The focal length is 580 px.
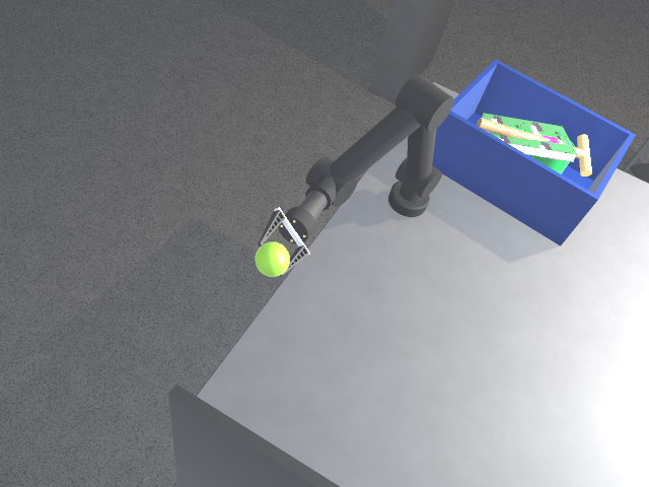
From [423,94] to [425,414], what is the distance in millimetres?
585

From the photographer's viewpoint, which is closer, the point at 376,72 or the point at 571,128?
the point at 571,128

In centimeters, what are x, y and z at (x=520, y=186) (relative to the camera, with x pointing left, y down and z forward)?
(-46.3, -13.5, 137.8)

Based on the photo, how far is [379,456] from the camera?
1.028m

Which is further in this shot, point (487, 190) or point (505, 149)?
point (487, 190)

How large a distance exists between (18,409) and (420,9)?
2147 mm

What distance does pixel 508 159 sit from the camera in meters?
1.354

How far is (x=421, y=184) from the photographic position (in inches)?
51.15

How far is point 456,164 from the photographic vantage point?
145.2 centimetres

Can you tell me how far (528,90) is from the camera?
1.535m

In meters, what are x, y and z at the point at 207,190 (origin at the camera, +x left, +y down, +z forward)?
(0.474, -0.216, 2.365)

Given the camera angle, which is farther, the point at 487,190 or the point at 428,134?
the point at 487,190

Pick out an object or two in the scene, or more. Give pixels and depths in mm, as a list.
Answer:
- hammer (526, 135): 1423 mm

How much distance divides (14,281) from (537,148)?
1701 mm

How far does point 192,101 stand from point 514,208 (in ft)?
5.680

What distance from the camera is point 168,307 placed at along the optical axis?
2.016 meters

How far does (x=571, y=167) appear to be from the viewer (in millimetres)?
1594

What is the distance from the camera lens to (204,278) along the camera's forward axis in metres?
2.111
